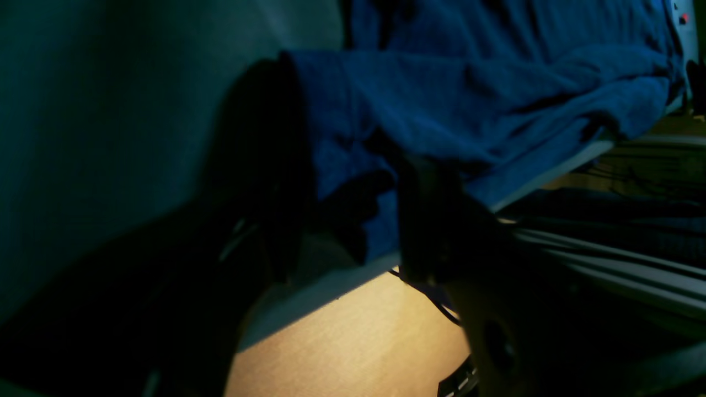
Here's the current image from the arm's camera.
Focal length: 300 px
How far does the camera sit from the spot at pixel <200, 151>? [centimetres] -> about 9.2cm
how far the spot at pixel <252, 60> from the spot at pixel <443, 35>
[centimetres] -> about 9.1cm
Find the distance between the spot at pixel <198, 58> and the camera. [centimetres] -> about 8.7cm
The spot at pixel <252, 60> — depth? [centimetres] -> about 9.6cm
